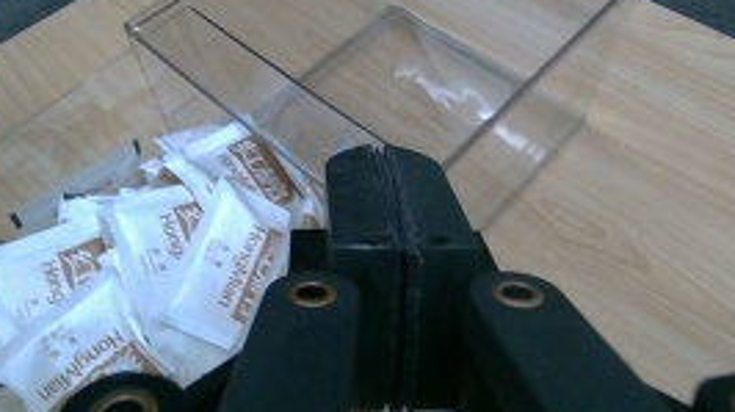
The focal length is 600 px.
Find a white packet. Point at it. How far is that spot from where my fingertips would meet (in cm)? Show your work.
Where the fingertips would meet: pixel (372, 192), depth ≈ 11.2 cm
White packet: pixel (233, 258), depth ≈ 25.2 cm
Ahead = object depth − fingertip depth = 25.2 − 11.2 = 14.0 cm
Right of the fingertips ≈ -4.7 cm
Down from the fingertips ≈ 3.6 cm
Distance = √(ahead² + right² + down²) = √(14.0² + (-4.7)² + 3.6²) = 15.2 cm
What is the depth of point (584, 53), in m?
0.266
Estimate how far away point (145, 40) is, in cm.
26.3
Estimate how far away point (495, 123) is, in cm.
22.7
